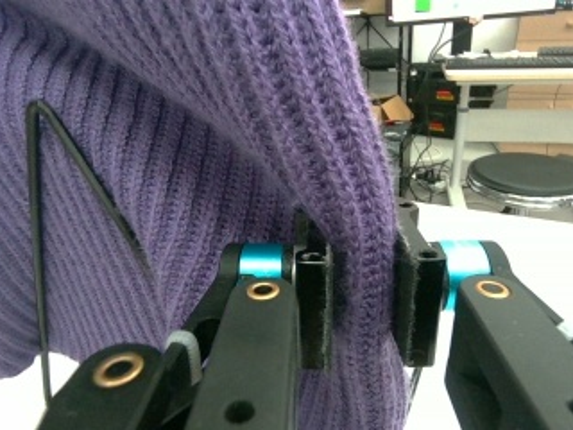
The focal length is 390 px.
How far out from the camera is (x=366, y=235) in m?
0.083

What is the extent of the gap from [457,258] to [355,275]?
22mm

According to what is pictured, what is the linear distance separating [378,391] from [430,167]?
211.6 cm

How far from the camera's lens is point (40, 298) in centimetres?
17.3

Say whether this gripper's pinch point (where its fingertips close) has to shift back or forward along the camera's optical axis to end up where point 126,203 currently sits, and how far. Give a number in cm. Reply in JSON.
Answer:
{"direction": "forward", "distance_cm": 3.1}

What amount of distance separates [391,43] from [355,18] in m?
0.342

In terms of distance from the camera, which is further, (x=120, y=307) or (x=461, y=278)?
(x=120, y=307)

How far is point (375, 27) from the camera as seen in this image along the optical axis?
297.7 cm

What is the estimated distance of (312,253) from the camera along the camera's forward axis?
8.3cm

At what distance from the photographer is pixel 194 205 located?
12.0cm

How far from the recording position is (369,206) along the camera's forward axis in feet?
0.269

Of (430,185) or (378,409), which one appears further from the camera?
(430,185)

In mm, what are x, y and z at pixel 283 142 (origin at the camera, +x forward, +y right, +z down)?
(79, 0, -15)

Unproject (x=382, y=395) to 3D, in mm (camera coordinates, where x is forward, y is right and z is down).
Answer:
(90, 23, 42)

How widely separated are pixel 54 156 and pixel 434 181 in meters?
2.033

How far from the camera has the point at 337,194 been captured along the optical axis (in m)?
0.080

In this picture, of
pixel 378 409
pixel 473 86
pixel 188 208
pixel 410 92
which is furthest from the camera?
pixel 410 92

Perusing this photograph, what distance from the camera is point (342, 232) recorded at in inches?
3.27

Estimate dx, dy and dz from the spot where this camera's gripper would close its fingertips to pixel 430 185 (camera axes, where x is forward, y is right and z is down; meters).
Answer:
(1.848, 0.728, -0.159)

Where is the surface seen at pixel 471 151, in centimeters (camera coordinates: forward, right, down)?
(224.7, 110.9, -38.0)

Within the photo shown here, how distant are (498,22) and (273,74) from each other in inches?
116.28

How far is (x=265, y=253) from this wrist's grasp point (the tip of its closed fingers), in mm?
33

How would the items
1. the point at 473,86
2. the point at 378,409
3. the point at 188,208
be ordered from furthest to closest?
the point at 473,86 → the point at 188,208 → the point at 378,409

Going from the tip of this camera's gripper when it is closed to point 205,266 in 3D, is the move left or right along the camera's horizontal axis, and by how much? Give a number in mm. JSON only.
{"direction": "left", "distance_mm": 42}

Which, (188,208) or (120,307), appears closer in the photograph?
(188,208)

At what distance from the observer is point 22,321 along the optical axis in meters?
0.181
